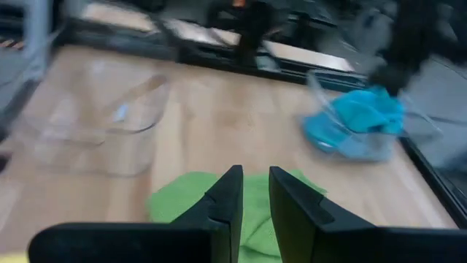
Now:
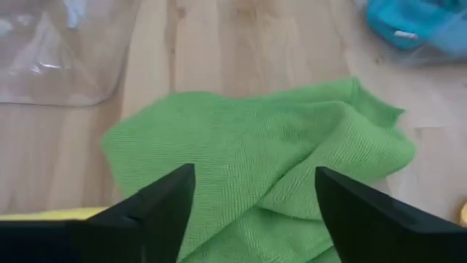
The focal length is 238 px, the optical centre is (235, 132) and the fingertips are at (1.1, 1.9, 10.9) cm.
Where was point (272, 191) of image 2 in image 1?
[253, 236]
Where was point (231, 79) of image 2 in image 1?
[223, 165]
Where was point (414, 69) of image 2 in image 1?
[332, 164]
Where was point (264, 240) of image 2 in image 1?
out of view
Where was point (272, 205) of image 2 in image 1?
[252, 245]
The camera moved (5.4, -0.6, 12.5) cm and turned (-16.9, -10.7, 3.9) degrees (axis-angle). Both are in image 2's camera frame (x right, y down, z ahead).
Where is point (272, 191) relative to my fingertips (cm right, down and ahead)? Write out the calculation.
Match in image 1: (253, 236)
Lens distortion: small, but the parallax is too slight for a reliable depth
Estimated depth ≈ 15.7 cm
Right of the camera = (x - centre x) * depth / focal length = (272 - 235) * 15.7 / 238 = 2.4 cm
Down from the camera = (y - centre y) * depth / focal length = (191 - 132) * 15.7 / 238 = 3.9 cm
Offset = (right, down, depth) - fingertips = (2.4, 3.9, 15.7) - (1.1, 1.9, 10.9) = (1.3, 2.0, 4.8) cm
If I closed now, would that point be between the fingertips? no
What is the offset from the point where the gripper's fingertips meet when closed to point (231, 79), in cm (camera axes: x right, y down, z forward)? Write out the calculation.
Match in image 1: (223, 165)
Lens distortion: small
Corrected for the turn = (223, 165) rotated by (16.9, 10.7, -3.9) degrees = (268, 93)
Parallax in x = 268 - 231 = 37 px
Pixels from centre = 268 - 235 = 33 px
Depth = (focal length * move right - pixels from centre * move ahead) / parallax = (238 * 5.4 - 33 * 12.5) / 37 = (1285.2 - 412.5) / 37 = 872.7 / 37 = 23.6 cm
Right of the camera = (x - centre x) * depth / focal length = (231 - 235) * 23.6 / 238 = -0.4 cm
Down from the camera = (y - centre y) * depth / focal length = (79 - 132) * 23.6 / 238 = -5.3 cm
Offset = (right, down, depth) - fingertips = (-0.4, -5.3, 23.6) - (1.1, 1.9, 10.9) = (-1.5, -7.2, 12.7) cm
If I closed now, would that point be between the fingertips? no
